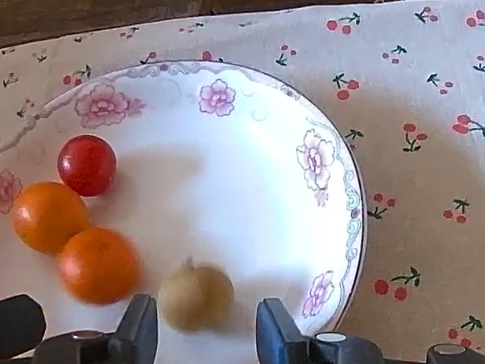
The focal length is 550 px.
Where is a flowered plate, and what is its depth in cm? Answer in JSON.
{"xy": [335, 142], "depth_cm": 21.2}
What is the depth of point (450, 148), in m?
0.236
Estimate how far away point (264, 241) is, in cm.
22.5
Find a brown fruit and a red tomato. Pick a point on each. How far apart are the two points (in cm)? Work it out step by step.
Brown fruit: pixel (197, 297), depth ≈ 20.3 cm
Red tomato: pixel (86, 165), depth ≈ 24.4 cm
Offset in the image plane ≈ 7.2 cm
Depth offset = 24.4 - 20.3 = 4.1 cm
Distance = √(offset in the image plane² + depth offset²) = √(7.2² + 4.1²) = 8.3 cm
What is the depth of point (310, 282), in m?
0.196
